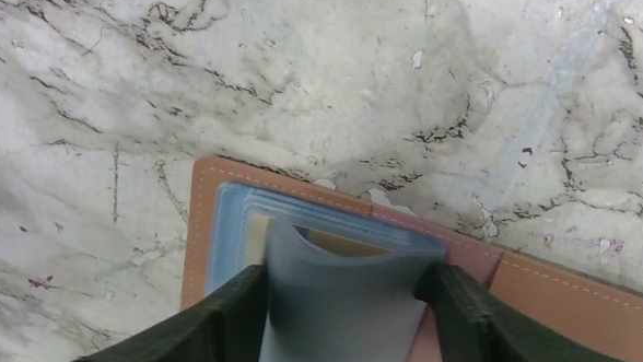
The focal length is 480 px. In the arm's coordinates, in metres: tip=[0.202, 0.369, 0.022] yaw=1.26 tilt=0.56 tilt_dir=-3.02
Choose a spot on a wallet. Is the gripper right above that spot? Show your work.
Wallet: pixel (334, 240)
Where the gripper would land: (352, 274)
Offset right in the image ≈ -0.009 m
Offset up in the image ≈ 0.008 m
Image right, in the arm's axes = (cos(yaw), sin(yaw)) = (cos(1.26), sin(1.26)) = (0.306, 0.952)
Image up, in the arm's axes = (-sin(yaw), cos(yaw)) = (-0.952, 0.306)
Move = offset right × image right + offset up × image up = -0.009 × (0.306, 0.952) + 0.008 × (-0.952, 0.306) = (-0.010, -0.006) m
Target = tip + move = (0.202, 0.369) + (-0.010, -0.006) = (0.192, 0.363) m
Length of the move = √((-0.010)² + (-0.006)²) = 0.012 m
Lined up (within 0.02 m)? 0.012 < 0.02, so yes
